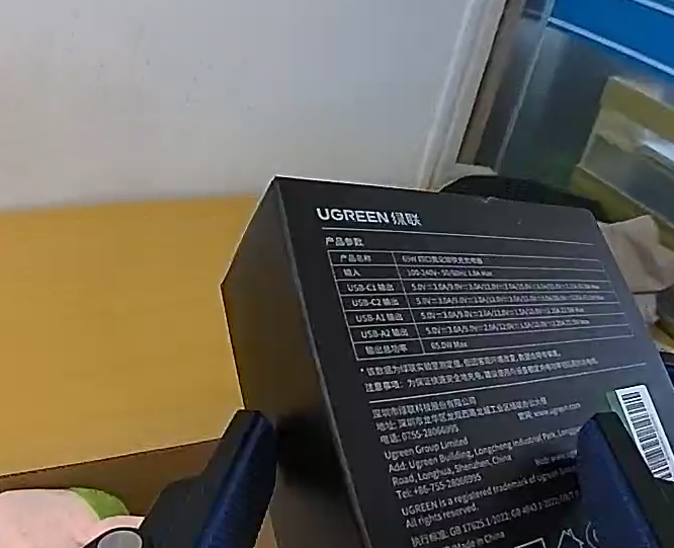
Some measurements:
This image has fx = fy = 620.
Find the black UGREEN box and give the pixel. Answer None if you can't see it.
<456, 424>
How far off is the point at <293, 141> from the point at <163, 390>? Measure in millimeters.
About 467 mm apart.
